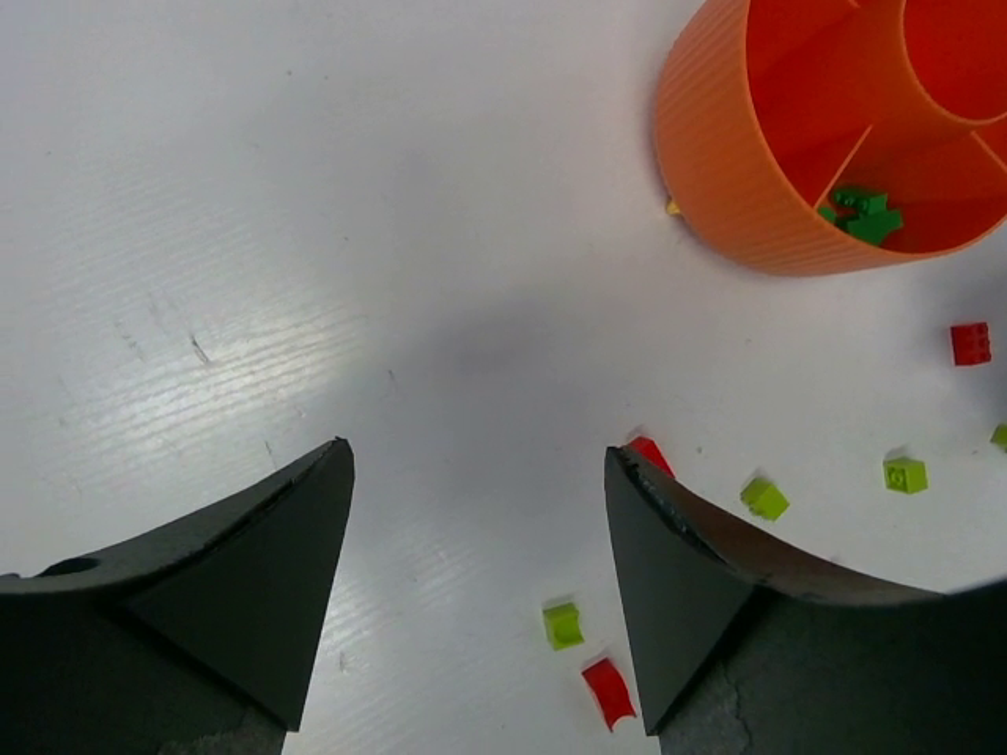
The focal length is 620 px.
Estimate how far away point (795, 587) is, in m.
0.067
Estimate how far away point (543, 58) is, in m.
0.299
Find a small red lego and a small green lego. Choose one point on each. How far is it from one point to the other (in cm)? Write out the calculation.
Small red lego: pixel (970, 338), depth ≈ 35.2 cm
Small green lego: pixel (763, 499), depth ≈ 31.8 cm
Offset in the image plane ≈ 15.9 cm
Depth offset = 35.2 − 31.8 = 3.4 cm
Total distance = √(offset in the image plane² + depth offset²) = √(15.9² + 3.4²) = 16.3 cm
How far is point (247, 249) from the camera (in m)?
0.272
